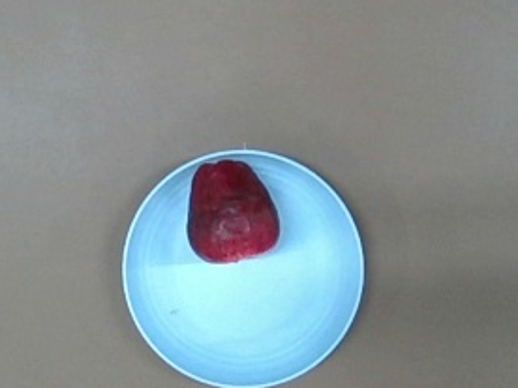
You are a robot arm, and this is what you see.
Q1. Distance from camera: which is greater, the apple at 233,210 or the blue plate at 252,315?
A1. blue plate

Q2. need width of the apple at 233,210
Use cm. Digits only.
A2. 6.5

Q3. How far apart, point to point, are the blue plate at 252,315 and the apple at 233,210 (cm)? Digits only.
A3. 13.1

